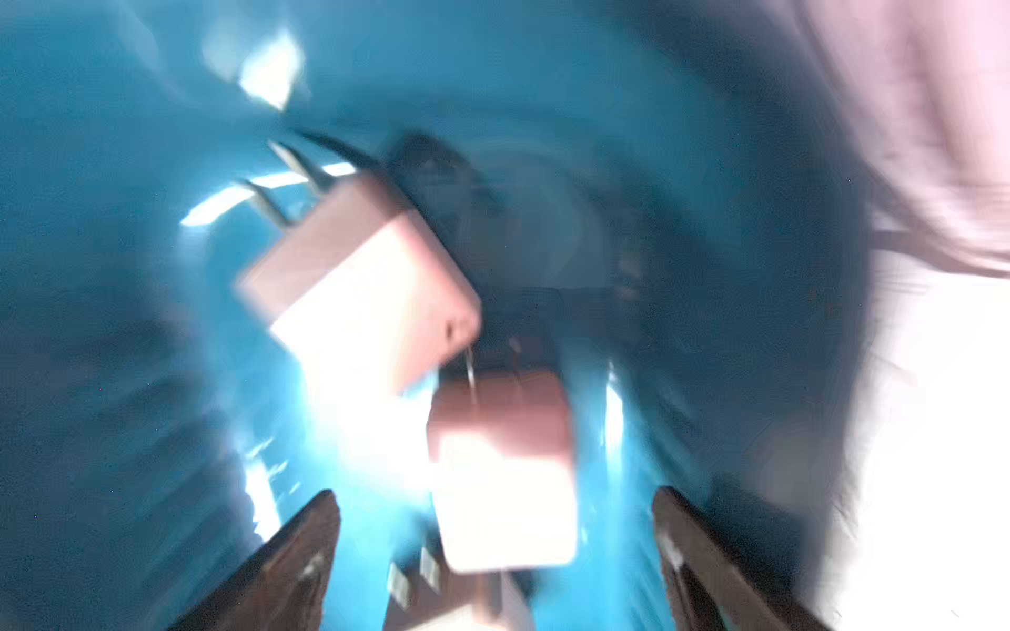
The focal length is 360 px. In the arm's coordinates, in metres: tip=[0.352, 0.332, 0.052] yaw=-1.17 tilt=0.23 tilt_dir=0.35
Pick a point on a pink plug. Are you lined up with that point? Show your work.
Pink plug: at (505, 464)
Where the gripper would land: (499, 502)
Gap right in the image ≈ 0.002 m
Gap up in the image ≈ 0.011 m
Image right, in the arm's axes = (cos(yaw), sin(yaw)) = (cos(-1.17), sin(-1.17)) = (0.390, -0.921)
Image up, in the arm's axes = (-sin(yaw), cos(yaw)) = (0.921, 0.390)
Move = gap right * image right + gap up * image up = 0.002 * (0.390, -0.921) + 0.011 * (0.921, 0.390) = (0.011, 0.002) m
New position = tip + move = (0.352, 0.332) + (0.011, 0.002) = (0.363, 0.334) m
Length of the move = sqrt(0.011^2 + 0.002^2) = 0.011 m
Lined up (within 0.02 m)? 0.011 < 0.02, so yes
